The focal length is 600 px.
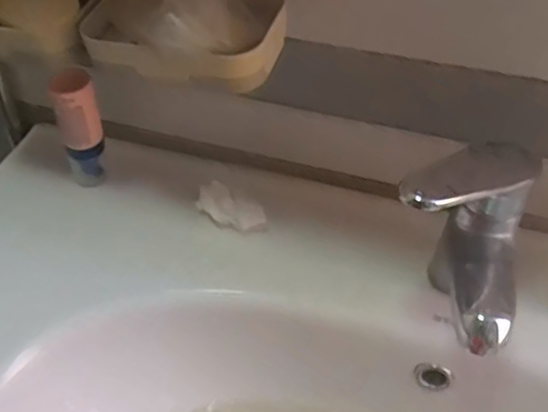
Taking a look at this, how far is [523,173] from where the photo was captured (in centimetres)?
37.5

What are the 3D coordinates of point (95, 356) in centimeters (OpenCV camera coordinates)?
(-13.8, 11.6, 46.2)

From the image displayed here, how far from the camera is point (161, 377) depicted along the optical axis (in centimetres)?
48.4

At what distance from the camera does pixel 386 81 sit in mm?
469

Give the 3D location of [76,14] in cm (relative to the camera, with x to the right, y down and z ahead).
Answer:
(-13.4, -13.0, 40.5)

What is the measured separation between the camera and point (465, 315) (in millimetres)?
349

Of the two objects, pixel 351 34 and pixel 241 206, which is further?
pixel 241 206

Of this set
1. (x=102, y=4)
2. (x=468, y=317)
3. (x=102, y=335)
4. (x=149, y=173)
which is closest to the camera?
(x=468, y=317)

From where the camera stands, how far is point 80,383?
0.46m

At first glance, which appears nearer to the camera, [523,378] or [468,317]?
[468,317]

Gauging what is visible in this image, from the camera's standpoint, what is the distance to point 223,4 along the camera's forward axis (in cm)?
37.7

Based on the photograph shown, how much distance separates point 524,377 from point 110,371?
1.063ft

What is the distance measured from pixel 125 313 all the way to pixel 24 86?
0.27m

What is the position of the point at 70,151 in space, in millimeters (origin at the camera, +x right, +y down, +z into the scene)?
(-176, -47, 517)

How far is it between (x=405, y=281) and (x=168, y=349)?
0.20m

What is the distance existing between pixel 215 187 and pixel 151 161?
0.08 meters

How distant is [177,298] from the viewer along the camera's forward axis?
0.48 m

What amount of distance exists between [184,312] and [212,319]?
2.4 centimetres

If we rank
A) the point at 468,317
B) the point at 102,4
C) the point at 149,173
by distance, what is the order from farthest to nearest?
the point at 149,173 > the point at 102,4 > the point at 468,317

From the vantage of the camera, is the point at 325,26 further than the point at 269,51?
Yes

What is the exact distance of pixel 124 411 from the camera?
474 millimetres

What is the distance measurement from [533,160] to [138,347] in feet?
1.04

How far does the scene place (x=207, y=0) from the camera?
371 mm
